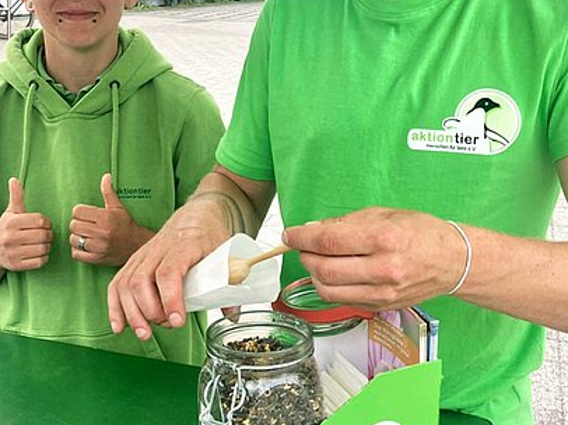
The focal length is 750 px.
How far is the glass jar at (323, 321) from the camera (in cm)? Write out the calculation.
Edge pixels: (273, 305), (368, 358)
True size ≈ 11.0 cm
Size in pixels = sqrt((368 - 273)^2 + (358 - 305)^2) = 109 px
Distance = focal length * true size / size in pixels = 750 * 11.0 / 109 = 75.7 cm
